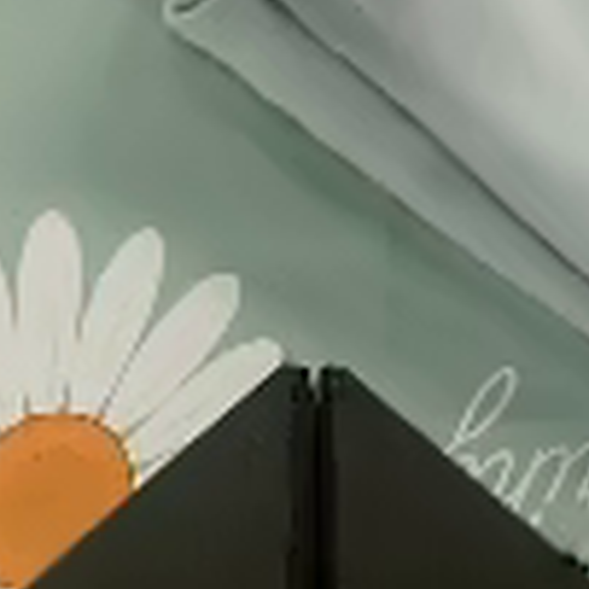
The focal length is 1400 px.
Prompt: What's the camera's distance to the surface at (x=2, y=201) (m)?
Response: Roughly 0.282 metres.

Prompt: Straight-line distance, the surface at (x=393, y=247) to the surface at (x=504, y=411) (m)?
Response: I get 0.055 metres.

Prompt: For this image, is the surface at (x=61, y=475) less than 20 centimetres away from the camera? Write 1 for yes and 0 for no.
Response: 0

